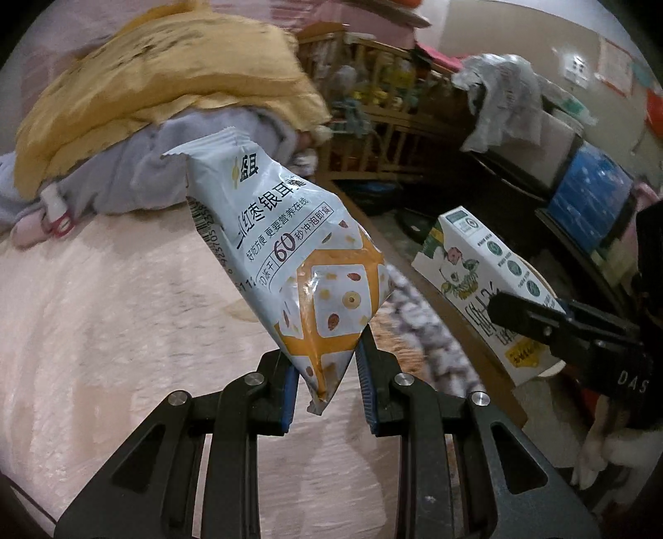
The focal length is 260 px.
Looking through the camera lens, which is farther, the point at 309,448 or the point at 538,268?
the point at 538,268

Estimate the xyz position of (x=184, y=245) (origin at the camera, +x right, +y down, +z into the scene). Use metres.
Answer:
(-0.191, -0.034, 0.303)

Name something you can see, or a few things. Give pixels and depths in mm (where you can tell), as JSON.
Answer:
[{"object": "snack packet", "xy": [290, 257], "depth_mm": 104}, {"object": "white cloth", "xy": [502, 100], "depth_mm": 635}, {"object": "bed", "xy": [104, 332]}]

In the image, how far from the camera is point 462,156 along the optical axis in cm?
100.0

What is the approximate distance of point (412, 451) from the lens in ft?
0.163

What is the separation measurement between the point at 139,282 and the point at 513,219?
139.8 centimetres

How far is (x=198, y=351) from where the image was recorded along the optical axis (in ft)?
0.675

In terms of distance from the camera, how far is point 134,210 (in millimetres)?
335

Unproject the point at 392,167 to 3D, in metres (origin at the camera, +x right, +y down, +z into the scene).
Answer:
(0.305, -0.489, 1.110)

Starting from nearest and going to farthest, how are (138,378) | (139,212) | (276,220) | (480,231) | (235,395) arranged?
(235,395), (276,220), (480,231), (138,378), (139,212)

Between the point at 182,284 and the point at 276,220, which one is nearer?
the point at 276,220

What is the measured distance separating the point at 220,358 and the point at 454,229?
209mm

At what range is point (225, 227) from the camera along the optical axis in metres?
0.084

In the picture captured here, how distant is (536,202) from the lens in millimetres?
786

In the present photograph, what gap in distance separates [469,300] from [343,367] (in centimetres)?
8.7

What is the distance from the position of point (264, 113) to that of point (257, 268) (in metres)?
0.352

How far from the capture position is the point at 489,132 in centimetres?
74.9

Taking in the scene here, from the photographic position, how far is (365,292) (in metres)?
0.116
